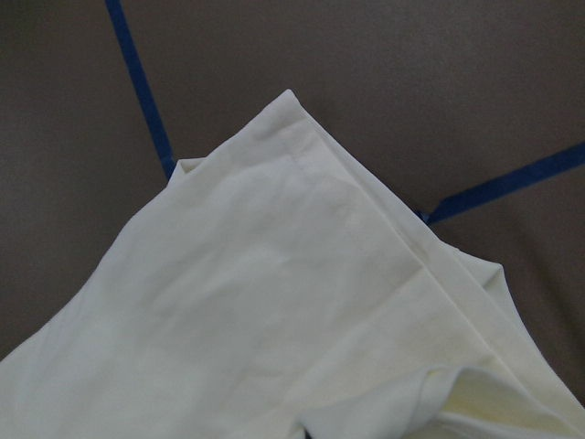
Q: What's the distance from my viewpoint to point (253,24)?
A: 0.261 m
Q: Point (153,333) or point (483,390): which one is nearer the camera?
A: point (483,390)
Q: Tell me: point (487,85) or point (84,119), which is nearer the camera?
A: point (487,85)
Q: For this image, determine the depth of point (257,341).
A: 0.239 m
Q: In this photo, does point (299,45) lie less than 0.4 m from the point the shot was taken from? Reply YES or NO.
A: YES
